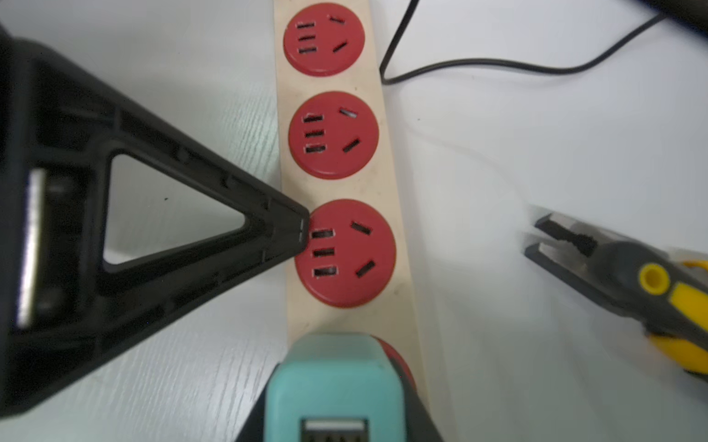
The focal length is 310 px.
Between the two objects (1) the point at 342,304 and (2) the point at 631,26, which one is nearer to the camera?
(1) the point at 342,304

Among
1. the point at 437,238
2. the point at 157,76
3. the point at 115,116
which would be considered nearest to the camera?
the point at 115,116

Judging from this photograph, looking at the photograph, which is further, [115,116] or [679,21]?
[679,21]

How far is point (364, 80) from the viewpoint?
126 mm

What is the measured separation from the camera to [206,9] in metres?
0.173

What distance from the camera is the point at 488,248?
13.7 centimetres

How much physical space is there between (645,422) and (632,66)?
0.464 feet

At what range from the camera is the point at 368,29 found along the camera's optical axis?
132 mm

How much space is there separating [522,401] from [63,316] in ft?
0.473

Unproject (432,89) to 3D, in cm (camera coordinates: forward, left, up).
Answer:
(15.4, -3.8, 6.1)

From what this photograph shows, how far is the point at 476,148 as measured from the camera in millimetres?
146

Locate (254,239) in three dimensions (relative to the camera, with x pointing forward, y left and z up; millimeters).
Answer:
(94, 31, -5)

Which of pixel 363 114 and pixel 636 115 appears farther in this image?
pixel 636 115

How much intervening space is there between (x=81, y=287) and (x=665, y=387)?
18.5 centimetres

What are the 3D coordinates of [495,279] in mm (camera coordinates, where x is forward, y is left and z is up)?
(134, -58, -22)

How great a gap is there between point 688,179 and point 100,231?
20.8 cm

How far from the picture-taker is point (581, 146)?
0.472 feet

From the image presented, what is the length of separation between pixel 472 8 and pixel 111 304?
0.637 ft

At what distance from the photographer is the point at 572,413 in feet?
0.405

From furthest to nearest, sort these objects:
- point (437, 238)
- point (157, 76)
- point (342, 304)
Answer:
1. point (157, 76)
2. point (437, 238)
3. point (342, 304)

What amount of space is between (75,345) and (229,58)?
0.500 ft

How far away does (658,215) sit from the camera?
0.136 m

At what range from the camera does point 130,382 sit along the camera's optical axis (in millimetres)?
131
